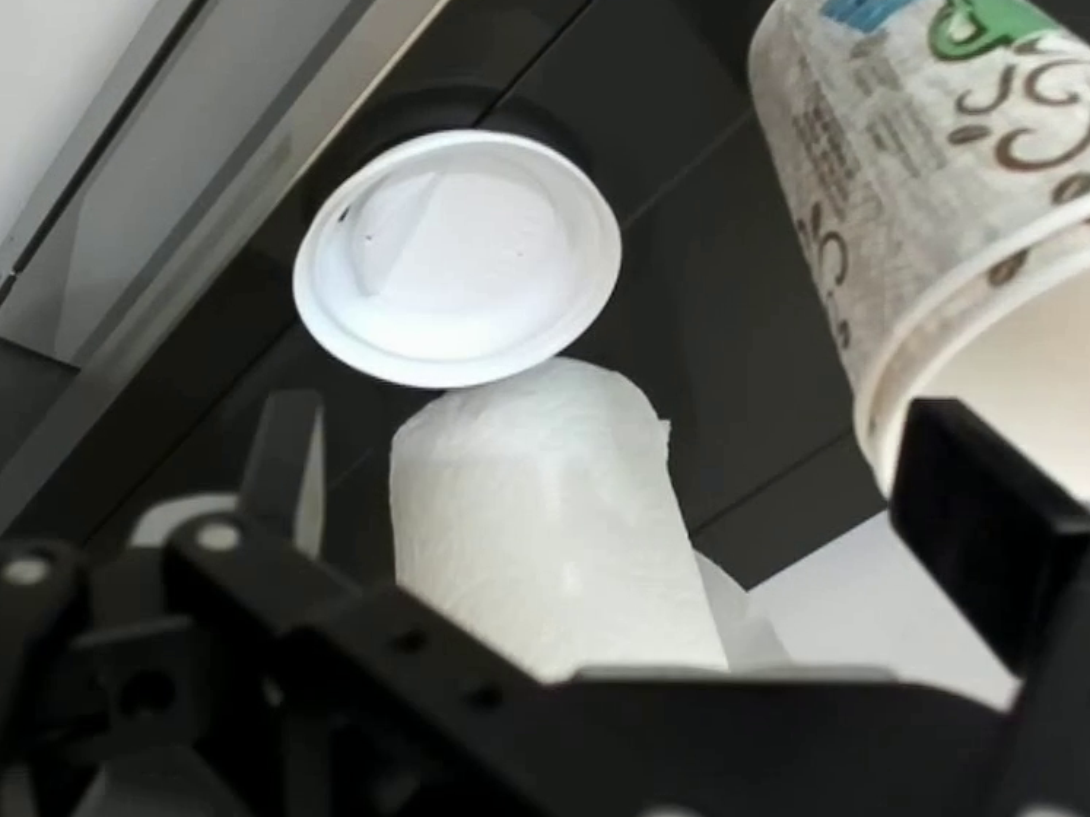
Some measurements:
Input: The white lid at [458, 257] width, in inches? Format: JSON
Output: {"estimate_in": 3.6}
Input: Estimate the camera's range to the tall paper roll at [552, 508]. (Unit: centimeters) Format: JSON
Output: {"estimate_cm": 32.4}
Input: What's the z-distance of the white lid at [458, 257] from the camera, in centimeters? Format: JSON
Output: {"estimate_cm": 32.0}
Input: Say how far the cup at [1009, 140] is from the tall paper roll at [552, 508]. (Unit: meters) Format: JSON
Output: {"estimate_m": 0.170}
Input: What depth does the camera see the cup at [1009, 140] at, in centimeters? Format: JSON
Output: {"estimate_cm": 19.5}
